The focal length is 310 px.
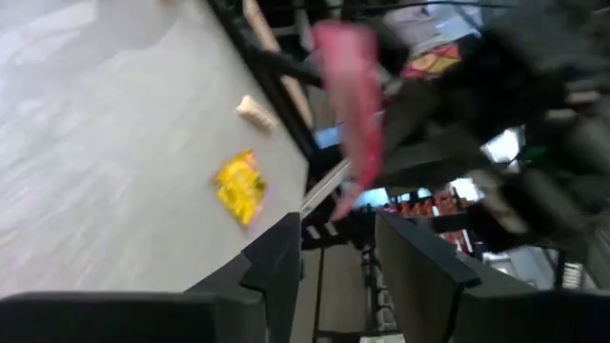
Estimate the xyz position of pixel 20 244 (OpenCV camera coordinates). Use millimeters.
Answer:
(-158, 38, 168)

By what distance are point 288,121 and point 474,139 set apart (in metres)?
0.374

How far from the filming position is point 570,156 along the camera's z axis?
0.184 metres

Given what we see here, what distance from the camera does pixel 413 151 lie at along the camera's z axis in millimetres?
192

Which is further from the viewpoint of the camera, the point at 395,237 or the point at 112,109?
the point at 112,109

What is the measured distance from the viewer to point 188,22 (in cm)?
36.0

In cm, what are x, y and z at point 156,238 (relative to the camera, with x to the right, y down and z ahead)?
(-12.1, 5.1, 24.7)

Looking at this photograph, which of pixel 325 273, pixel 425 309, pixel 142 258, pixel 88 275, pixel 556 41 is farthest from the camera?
pixel 325 273

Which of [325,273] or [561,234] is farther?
[325,273]

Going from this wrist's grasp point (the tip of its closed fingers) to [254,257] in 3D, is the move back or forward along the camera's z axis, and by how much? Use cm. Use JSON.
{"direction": "back", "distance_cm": 3.9}

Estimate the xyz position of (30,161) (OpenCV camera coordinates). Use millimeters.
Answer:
(-165, -8, 182)

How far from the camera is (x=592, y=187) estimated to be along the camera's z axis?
18.0cm

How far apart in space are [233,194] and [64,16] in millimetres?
207

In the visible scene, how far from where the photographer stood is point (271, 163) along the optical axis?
45.6 centimetres

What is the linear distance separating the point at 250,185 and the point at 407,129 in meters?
0.225

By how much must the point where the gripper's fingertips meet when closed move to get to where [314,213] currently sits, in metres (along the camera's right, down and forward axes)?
(0.004, 0.063, 0.544)

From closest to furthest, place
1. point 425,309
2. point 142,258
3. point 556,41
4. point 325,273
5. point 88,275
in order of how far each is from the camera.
point 425,309 → point 556,41 → point 88,275 → point 142,258 → point 325,273

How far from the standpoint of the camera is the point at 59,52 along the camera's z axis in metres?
0.215

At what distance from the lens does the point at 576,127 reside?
0.587 feet

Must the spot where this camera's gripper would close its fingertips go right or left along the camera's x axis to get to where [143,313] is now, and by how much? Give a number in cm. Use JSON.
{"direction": "left", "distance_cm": 2.9}

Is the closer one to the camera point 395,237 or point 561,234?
point 395,237

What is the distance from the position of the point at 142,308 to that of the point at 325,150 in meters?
0.550

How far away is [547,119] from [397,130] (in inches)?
3.51

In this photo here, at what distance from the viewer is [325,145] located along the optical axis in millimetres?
601

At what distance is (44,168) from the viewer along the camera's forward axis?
188mm

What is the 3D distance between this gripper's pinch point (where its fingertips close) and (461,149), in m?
0.122

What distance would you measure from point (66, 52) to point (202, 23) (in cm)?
20.2
